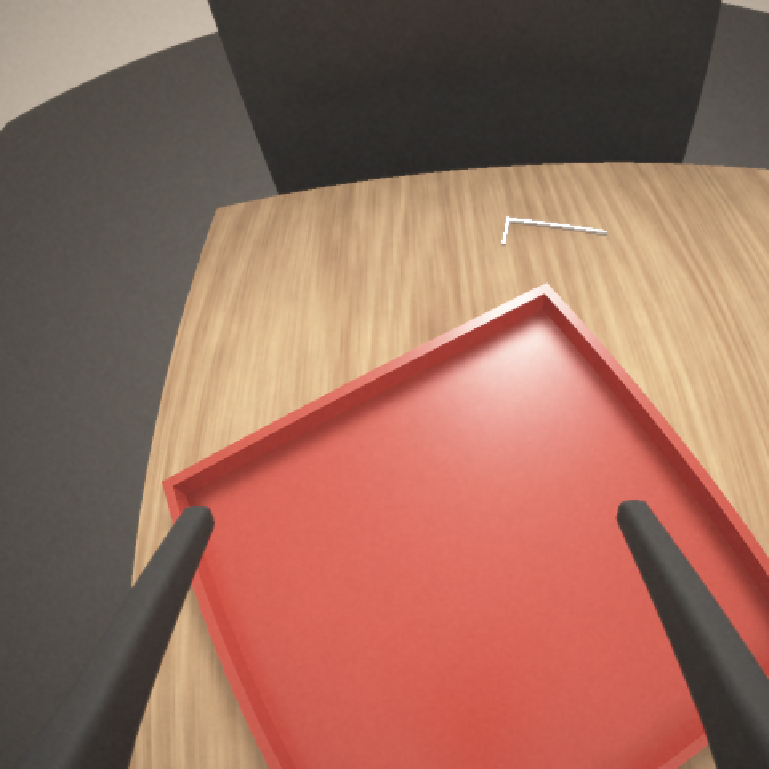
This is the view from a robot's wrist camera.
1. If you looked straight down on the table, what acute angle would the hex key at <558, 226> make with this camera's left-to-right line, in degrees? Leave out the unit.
15
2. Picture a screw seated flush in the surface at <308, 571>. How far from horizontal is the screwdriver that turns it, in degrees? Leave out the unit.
90
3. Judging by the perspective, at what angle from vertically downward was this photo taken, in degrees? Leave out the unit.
32
